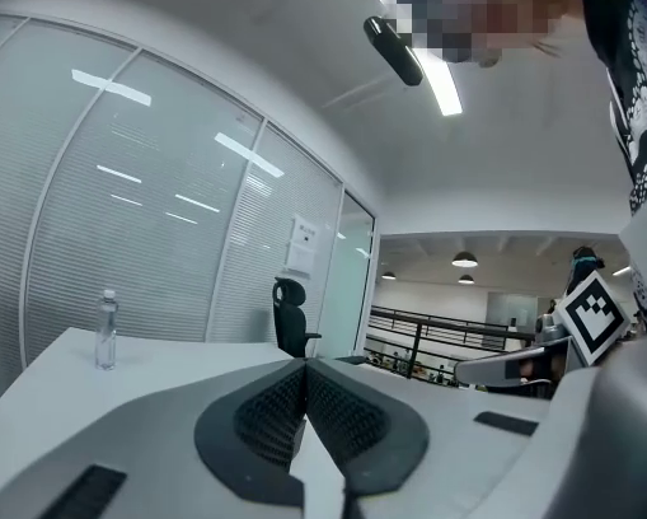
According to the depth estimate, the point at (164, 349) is 57 centimetres from the camera.
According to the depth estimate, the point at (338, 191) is 208 centimetres from the camera.
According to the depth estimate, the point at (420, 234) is 249 centimetres from the camera.
